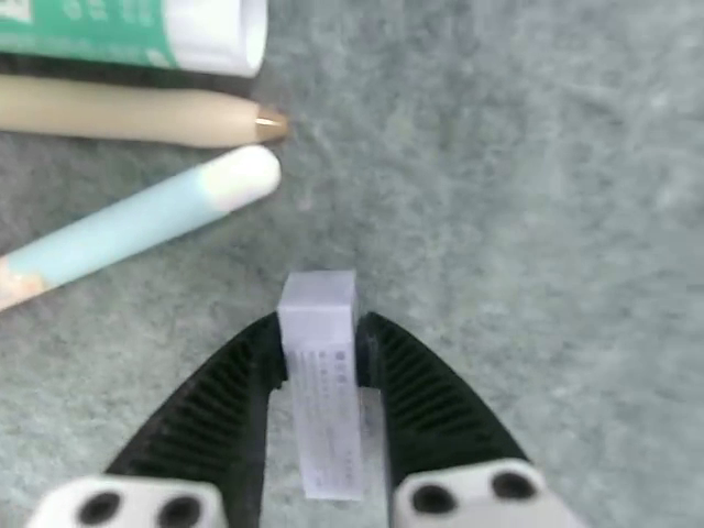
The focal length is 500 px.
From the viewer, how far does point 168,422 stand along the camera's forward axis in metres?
0.092

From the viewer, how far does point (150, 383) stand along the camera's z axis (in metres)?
0.143

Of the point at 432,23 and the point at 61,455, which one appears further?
the point at 61,455

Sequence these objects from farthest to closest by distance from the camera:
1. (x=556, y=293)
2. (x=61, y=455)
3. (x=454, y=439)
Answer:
(x=61, y=455) > (x=556, y=293) > (x=454, y=439)

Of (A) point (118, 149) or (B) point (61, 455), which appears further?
(B) point (61, 455)

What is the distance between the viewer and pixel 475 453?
8.4cm

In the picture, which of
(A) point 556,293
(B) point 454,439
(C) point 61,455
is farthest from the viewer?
(C) point 61,455

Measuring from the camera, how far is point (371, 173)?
0.106 meters

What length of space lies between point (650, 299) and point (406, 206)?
0.201 feet

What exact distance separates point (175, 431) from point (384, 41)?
81mm

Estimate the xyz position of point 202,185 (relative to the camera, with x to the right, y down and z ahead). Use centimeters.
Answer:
(-2.9, -1.5, 10.0)

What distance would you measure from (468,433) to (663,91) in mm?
73

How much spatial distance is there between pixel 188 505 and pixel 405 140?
7.5 cm

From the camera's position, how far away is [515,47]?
9.2cm

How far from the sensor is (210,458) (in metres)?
0.085

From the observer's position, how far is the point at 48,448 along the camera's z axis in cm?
16.2

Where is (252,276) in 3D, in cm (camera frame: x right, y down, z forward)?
(-2.3, 0.4, 12.2)

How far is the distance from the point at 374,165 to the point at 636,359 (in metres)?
0.082

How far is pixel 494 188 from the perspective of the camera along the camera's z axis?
0.106 metres

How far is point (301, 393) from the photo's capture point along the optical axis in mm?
120

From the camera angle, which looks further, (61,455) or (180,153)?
(61,455)

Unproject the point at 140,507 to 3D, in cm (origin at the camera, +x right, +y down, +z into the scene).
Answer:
(-2.9, 3.5, 7.1)
